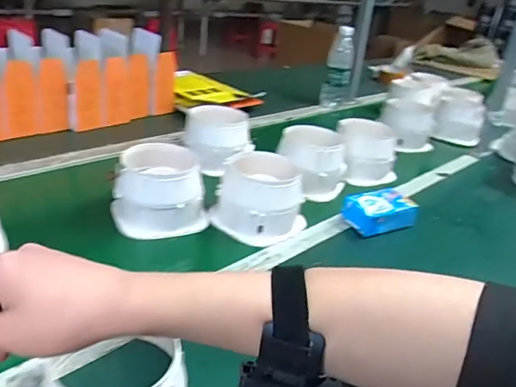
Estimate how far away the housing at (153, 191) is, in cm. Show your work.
Edge pixels: (112, 190), (204, 190)
Physical size ≈ 14.2 cm
Size in pixels = 204 - 112 = 92 px
Focal length ≈ 470 px
Distance from the camera = focal length · physical size / size in pixels = 470 · 14.2 / 92 = 72.5 cm
